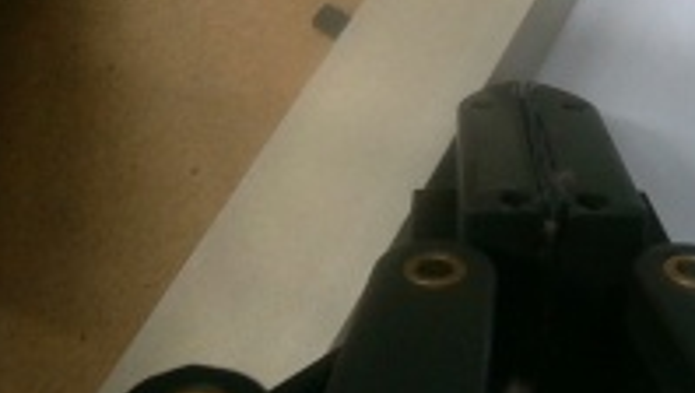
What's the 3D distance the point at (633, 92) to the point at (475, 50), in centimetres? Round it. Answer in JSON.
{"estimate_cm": 3}
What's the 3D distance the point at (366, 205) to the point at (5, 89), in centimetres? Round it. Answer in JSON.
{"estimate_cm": 11}
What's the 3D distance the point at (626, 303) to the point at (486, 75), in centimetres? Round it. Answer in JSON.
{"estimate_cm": 5}
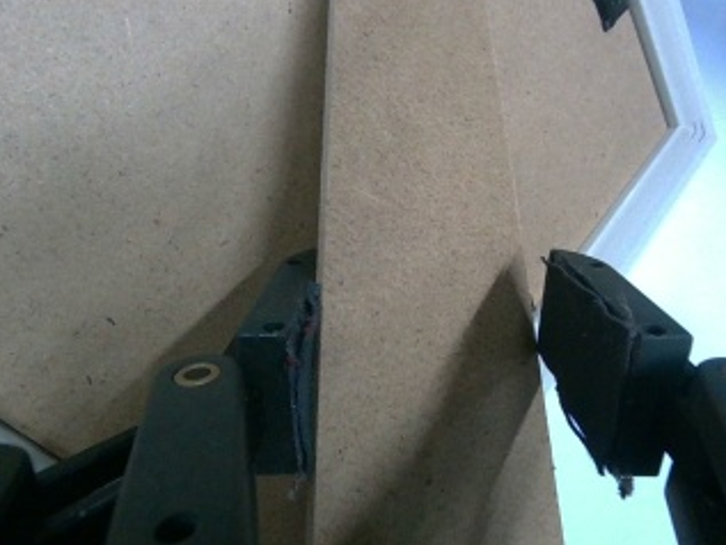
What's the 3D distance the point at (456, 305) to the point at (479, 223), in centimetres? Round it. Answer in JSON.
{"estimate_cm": 2}
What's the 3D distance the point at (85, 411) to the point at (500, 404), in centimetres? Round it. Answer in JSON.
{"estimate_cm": 9}
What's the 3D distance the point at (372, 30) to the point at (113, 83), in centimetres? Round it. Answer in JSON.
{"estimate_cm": 6}
